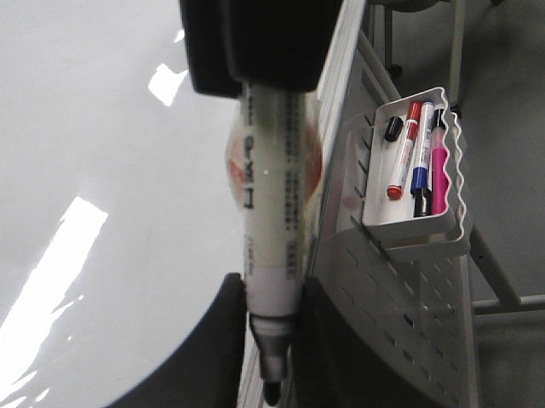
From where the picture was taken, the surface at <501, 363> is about 928 mm away.
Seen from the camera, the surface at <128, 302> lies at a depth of 214 mm.
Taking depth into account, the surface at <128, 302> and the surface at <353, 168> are 301 mm apart.
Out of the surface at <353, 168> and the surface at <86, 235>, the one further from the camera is the surface at <353, 168>.
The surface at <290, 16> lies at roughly 82 mm from the camera.
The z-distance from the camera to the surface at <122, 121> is 287 mm.
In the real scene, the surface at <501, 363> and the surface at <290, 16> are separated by 1066 mm, point to point.
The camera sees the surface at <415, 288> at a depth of 499 mm.
